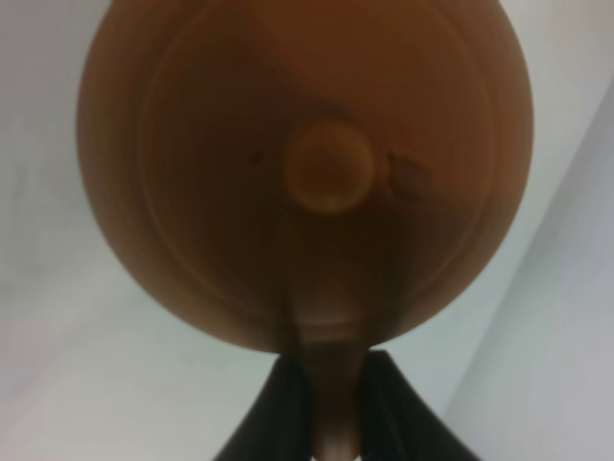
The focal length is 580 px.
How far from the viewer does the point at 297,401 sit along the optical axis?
9.5cm

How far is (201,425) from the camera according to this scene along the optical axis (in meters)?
0.29

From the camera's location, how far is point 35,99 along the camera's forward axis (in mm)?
135

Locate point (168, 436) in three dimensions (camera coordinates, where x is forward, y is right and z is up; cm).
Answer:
(27.4, -6.4, -9.5)

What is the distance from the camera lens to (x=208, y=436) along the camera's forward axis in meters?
0.30

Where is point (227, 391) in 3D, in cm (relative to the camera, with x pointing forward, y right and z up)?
(28.5, -3.8, -7.7)

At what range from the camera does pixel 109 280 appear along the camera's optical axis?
18.5 cm

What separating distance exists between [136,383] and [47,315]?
0.07m

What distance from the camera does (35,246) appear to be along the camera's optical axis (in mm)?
158

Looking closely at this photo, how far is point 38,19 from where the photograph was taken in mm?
125

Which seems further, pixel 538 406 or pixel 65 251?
pixel 538 406

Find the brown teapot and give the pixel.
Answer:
(307, 174)

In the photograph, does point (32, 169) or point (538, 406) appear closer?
point (32, 169)

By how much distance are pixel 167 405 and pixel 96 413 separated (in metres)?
0.04

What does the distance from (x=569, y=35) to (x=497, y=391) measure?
26.8 cm

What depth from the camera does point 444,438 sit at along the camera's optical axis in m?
0.08

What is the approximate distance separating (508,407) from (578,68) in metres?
0.26

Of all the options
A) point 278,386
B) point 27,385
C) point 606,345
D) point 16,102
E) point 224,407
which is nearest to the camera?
point 278,386
